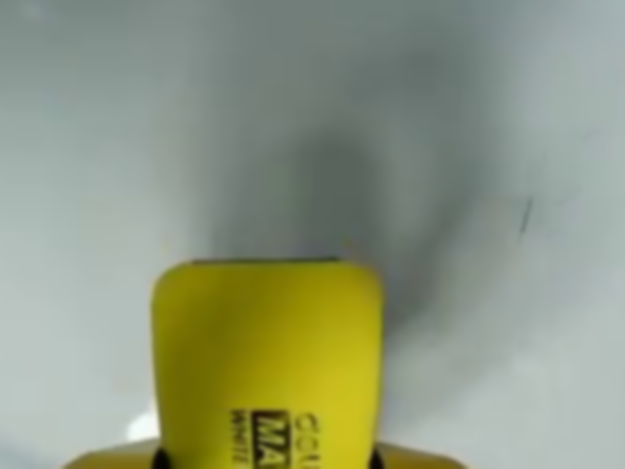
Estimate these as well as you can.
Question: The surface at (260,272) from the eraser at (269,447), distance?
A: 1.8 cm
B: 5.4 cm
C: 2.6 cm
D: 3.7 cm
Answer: D

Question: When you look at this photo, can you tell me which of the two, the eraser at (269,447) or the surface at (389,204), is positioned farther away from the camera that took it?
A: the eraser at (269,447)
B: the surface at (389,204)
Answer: B

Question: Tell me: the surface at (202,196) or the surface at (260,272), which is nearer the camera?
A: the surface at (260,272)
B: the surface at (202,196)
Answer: A

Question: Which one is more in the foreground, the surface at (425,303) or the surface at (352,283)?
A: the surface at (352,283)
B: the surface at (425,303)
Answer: A

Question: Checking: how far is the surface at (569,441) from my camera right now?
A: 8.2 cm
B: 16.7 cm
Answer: B

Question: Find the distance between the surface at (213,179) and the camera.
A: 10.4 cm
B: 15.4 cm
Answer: B

